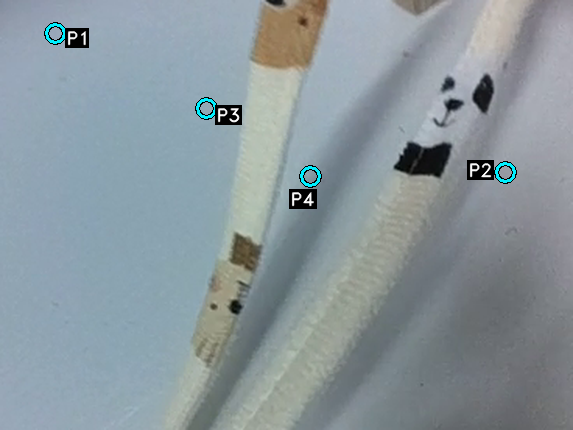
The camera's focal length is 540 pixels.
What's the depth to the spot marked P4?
154 mm
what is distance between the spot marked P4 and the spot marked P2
56 mm
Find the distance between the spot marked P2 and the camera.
141 mm
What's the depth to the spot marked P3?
175 mm
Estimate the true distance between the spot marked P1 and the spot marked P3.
103 mm
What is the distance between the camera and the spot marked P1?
221 mm
